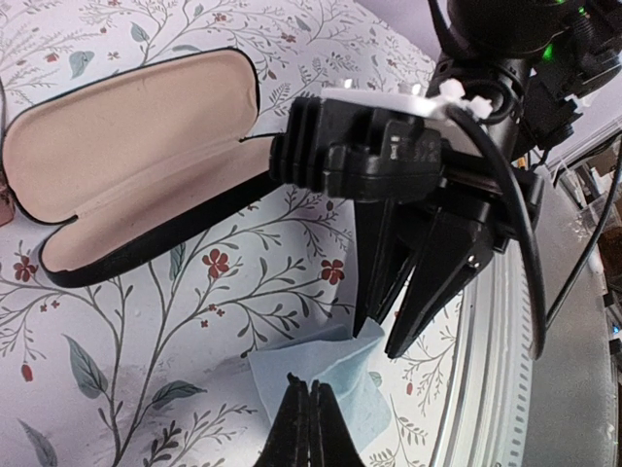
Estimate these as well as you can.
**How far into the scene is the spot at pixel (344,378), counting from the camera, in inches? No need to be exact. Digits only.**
7

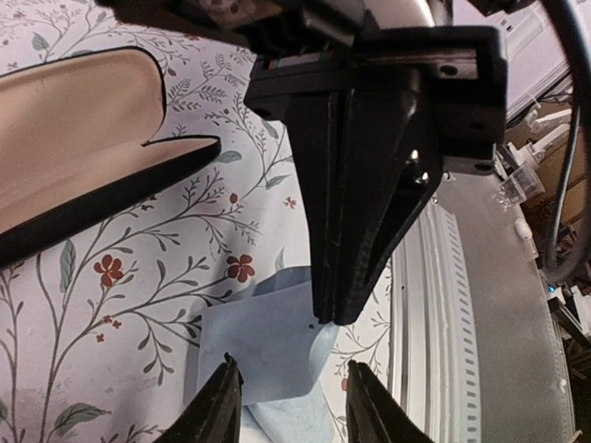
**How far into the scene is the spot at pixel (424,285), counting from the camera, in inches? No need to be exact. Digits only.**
10

